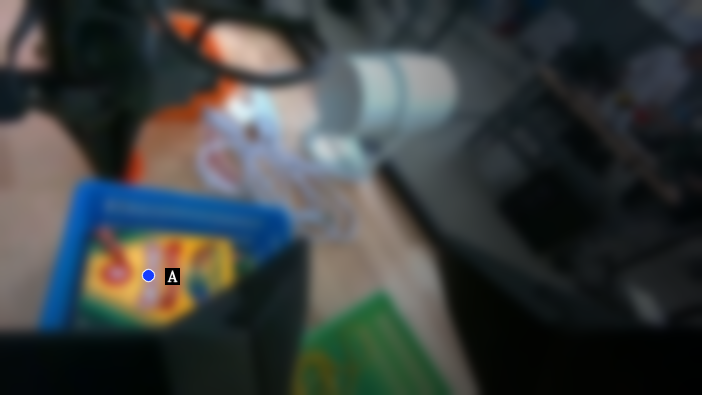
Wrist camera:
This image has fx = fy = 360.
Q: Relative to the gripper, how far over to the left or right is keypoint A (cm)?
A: I'd say 14.9 cm left.
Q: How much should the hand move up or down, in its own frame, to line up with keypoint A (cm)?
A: Shift 8.1 cm down to line up.
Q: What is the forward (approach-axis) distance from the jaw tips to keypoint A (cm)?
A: 11.2 cm along the approach axis.
